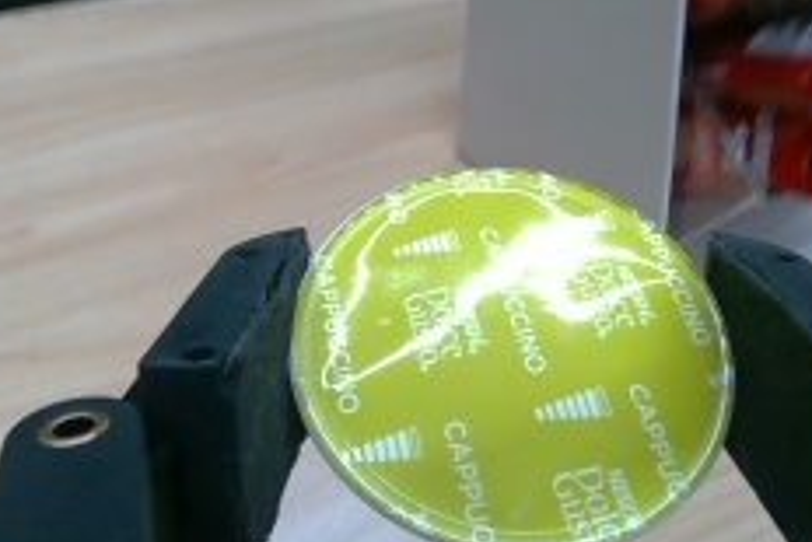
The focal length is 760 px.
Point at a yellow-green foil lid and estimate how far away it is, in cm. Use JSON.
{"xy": [509, 347], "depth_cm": 8.0}
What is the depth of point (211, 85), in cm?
36.1
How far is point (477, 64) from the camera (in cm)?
29.6
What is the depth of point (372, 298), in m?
0.083
